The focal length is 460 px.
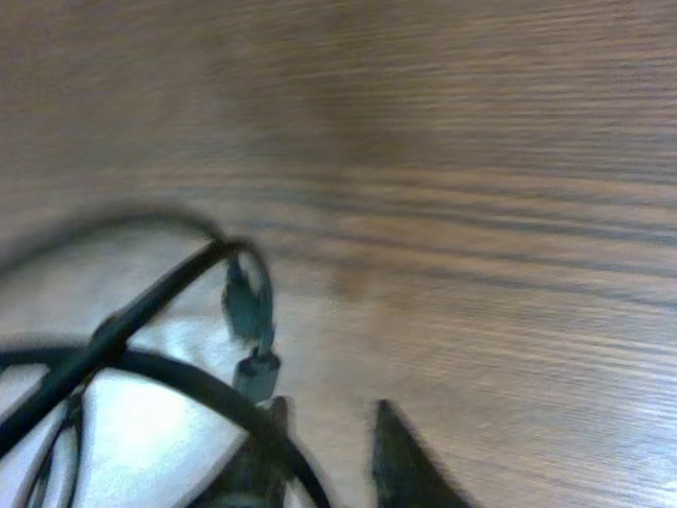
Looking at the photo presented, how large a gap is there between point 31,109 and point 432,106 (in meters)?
0.20

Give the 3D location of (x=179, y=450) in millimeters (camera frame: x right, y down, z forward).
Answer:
(-79, 97, 225)

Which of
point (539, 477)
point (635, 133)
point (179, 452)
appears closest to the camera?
point (635, 133)

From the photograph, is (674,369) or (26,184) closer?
(674,369)

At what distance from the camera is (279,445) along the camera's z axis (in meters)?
0.08

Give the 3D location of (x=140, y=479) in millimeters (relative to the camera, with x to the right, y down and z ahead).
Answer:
(-105, 119, 240)

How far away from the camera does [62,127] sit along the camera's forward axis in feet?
0.72

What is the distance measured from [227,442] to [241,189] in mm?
118

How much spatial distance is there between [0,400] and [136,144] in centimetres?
19.2

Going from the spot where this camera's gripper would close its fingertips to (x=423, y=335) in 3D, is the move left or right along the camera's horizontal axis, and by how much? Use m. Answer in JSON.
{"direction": "right", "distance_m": 0.032}

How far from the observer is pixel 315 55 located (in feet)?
0.55

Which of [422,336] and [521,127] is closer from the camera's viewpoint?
[521,127]

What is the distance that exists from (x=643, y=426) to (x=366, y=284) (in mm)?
102

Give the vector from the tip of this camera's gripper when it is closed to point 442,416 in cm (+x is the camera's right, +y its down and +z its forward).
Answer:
(4.0, 2.7, 7.7)

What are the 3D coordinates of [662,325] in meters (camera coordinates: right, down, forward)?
(0.100, 0.022, 0.141)

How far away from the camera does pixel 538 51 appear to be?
0.14m

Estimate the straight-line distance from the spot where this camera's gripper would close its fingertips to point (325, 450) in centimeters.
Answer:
11.0

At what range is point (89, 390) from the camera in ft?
0.80

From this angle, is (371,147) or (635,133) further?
(371,147)

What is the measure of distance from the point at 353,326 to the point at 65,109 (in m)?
0.17

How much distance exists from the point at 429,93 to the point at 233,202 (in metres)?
0.09

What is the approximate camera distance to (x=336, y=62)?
16.6 cm

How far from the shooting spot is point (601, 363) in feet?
0.49

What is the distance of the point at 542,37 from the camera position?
140 mm

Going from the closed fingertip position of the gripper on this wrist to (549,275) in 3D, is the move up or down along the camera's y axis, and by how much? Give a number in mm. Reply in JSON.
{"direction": "up", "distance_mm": 27}

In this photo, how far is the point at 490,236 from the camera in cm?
15.5

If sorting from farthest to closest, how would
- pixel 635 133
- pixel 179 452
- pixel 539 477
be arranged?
pixel 179 452 > pixel 539 477 > pixel 635 133
